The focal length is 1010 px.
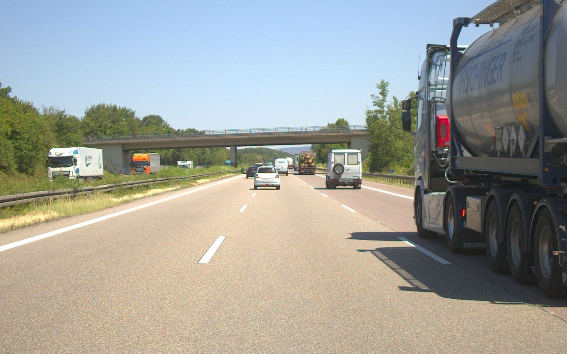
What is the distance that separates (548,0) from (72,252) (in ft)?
30.0

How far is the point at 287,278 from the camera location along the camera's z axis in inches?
550

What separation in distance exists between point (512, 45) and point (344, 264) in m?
4.33

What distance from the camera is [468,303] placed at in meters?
11.5

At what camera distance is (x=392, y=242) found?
20.5 m

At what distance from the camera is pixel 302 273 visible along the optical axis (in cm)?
1449

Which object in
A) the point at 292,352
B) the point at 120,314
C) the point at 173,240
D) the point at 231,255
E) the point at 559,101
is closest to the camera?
the point at 292,352

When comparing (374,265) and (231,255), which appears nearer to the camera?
(374,265)

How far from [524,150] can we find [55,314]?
244 inches

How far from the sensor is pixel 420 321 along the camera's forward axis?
10129 millimetres

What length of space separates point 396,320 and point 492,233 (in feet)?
20.2

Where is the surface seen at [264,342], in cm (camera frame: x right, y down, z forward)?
(-15, 149, 901)

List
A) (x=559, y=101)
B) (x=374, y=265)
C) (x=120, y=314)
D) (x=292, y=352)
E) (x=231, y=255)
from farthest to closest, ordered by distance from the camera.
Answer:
(x=231, y=255) > (x=374, y=265) > (x=559, y=101) > (x=120, y=314) > (x=292, y=352)

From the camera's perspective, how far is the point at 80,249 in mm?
18796

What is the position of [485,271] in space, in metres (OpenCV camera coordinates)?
(3.02, 1.44, 14.98)

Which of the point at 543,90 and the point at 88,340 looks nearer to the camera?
the point at 88,340

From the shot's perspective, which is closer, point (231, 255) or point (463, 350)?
point (463, 350)

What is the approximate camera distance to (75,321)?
9997 mm

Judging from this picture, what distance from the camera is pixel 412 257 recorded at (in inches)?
673

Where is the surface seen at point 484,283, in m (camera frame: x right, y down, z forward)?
(2.71, 1.46, 13.53)

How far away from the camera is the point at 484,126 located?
15740mm

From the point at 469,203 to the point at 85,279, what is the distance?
6.32 m

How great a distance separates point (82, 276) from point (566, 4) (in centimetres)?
731
